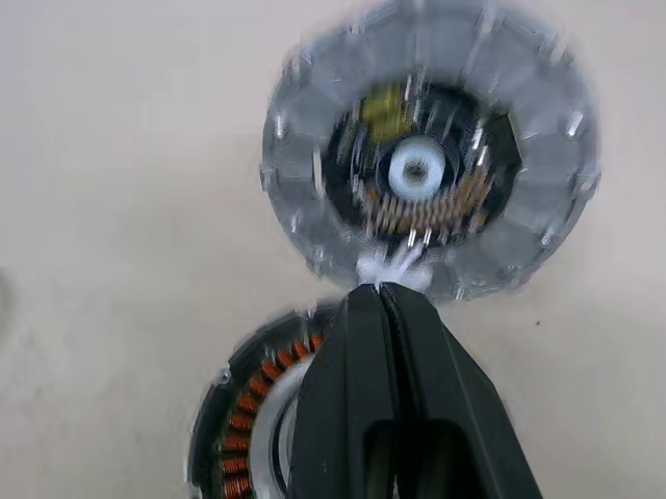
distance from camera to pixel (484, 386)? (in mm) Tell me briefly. 66 millimetres, roughly.
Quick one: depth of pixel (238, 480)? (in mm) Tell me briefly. Looks like 114 millimetres.
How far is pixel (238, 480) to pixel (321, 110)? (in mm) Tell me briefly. Around 106 millimetres.
